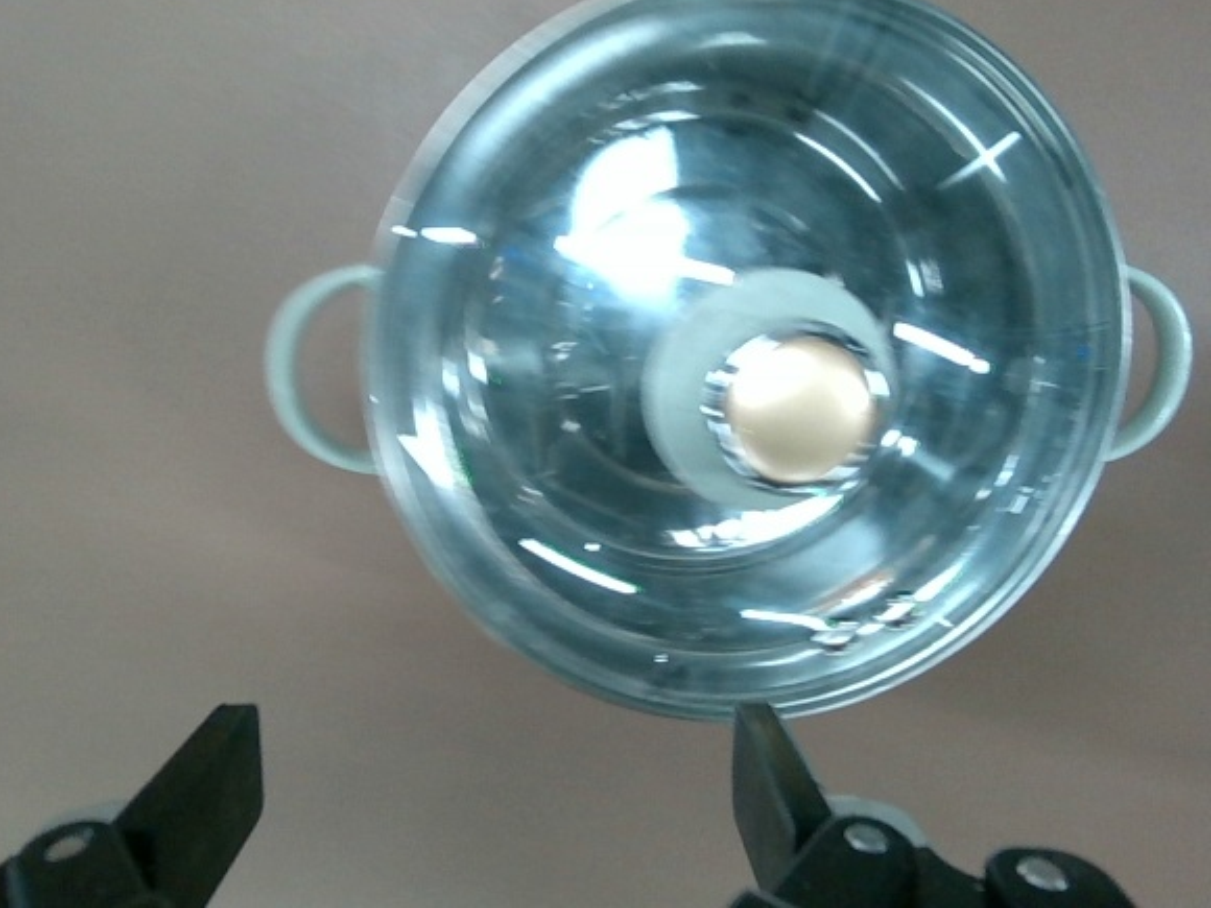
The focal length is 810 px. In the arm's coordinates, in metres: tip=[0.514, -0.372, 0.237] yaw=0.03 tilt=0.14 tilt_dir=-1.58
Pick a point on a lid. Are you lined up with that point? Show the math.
Lid: pixel (744, 339)
Where the gripper would land: (523, 497)
Gap right in the picture ≈ 0.061 m
Gap up in the picture ≈ 0.069 m
Picture right, in the arm's axes = (cos(yaw), sin(yaw)) = (cos(0.03), sin(0.03)) = (1.000, 0.030)
Picture up, in the arm's axes = (-sin(yaw), cos(yaw)) = (-0.030, 1.000)
Move = gap right × picture right + gap up × picture up = 0.061 × (1.000, 0.030) + 0.069 × (-0.030, 1.000) = (0.059, 0.071) m
Goal = tip + move = (0.514, -0.372) + (0.059, 0.071) = (0.573, -0.301) m
Length of the move = √(0.059² + 0.071²) = 0.092 m
Lined up (within 0.02 m)? 0.092 ≥ 0.02, so no
